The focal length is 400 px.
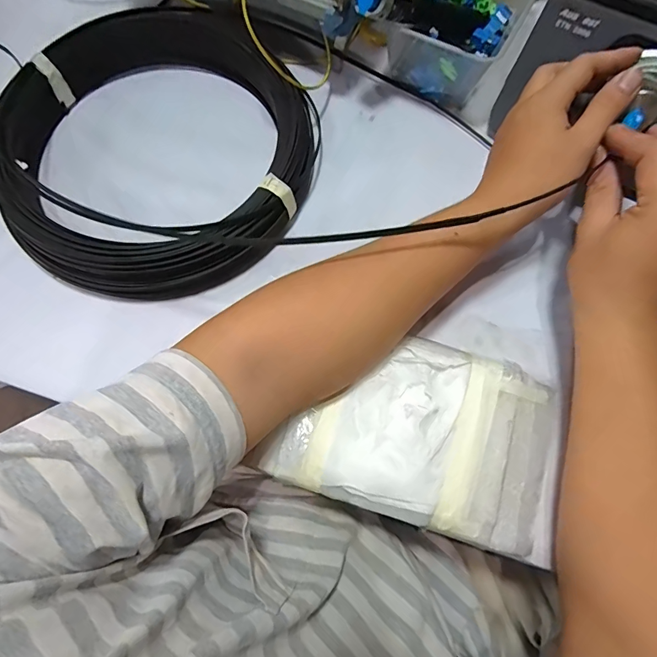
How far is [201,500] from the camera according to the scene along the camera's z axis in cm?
24.0

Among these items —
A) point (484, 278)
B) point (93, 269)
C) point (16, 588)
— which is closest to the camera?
point (16, 588)

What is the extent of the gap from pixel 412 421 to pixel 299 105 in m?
0.301

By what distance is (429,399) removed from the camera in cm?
30.8

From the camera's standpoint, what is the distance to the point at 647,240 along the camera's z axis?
0.271 meters

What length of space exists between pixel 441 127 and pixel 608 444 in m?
0.343

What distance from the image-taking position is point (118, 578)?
0.211 m

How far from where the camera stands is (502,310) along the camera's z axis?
378 mm

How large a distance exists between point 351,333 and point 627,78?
270 millimetres

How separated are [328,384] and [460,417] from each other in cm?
10.6

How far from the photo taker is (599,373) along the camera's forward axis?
29.1 centimetres

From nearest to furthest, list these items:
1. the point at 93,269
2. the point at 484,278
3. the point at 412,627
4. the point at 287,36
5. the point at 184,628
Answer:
the point at 184,628, the point at 412,627, the point at 93,269, the point at 484,278, the point at 287,36

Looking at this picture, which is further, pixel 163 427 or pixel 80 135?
pixel 80 135

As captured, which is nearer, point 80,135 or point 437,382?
point 437,382

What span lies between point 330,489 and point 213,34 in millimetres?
475

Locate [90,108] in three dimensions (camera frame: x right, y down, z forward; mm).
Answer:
(-261, -240, 439)

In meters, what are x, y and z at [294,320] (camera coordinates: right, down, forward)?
(-0.024, -0.005, 0.277)

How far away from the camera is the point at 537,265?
395mm

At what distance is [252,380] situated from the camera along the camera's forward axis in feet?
0.854

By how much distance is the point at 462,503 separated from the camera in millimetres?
297

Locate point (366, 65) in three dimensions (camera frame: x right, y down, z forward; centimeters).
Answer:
(4.1, -29.3, 46.8)

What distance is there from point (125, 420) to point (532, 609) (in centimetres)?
42.6

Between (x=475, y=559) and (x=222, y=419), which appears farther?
(x=475, y=559)
